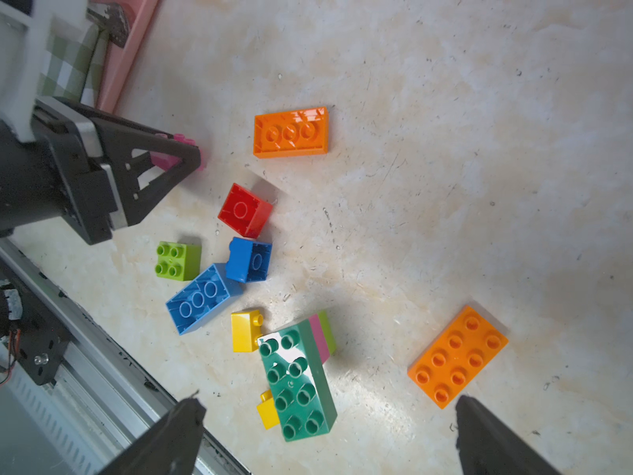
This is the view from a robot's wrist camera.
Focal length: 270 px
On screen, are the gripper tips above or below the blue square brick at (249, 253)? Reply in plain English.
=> In the picture, the gripper tips are below the blue square brick at (249, 253).
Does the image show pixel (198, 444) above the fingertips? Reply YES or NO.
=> NO.
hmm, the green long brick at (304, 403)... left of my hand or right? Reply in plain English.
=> Relative to the end effector, the green long brick at (304, 403) falls on the left.
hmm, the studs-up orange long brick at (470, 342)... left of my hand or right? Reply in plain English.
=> Relative to the end effector, the studs-up orange long brick at (470, 342) falls on the right.
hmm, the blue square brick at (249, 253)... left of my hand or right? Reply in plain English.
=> Relative to the end effector, the blue square brick at (249, 253) falls on the left.
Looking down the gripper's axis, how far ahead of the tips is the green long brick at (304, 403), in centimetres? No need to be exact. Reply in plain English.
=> The forward distance from the fingertips along the approach axis to the green long brick at (304, 403) is 4 centimetres.
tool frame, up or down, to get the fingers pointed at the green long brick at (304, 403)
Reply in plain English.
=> To aim directly at the green long brick at (304, 403), the end effector must shift, in its own frame, down.
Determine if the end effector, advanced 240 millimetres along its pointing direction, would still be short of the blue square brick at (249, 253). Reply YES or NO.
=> NO
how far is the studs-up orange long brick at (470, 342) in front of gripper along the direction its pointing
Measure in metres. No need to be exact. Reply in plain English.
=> Along the tool axis, the studs-up orange long brick at (470, 342) sits beyond the tool tip by 0.07 metres.
